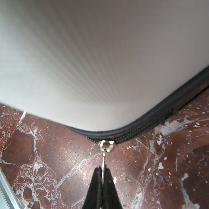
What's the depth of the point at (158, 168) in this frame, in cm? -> Roughly 16.4 centimeters.
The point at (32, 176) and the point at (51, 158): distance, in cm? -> Roughly 5.3 centimeters.
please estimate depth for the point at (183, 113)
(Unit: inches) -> Roughly 6.8 inches.
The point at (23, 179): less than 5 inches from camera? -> Nope.
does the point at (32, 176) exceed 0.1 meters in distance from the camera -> Yep.
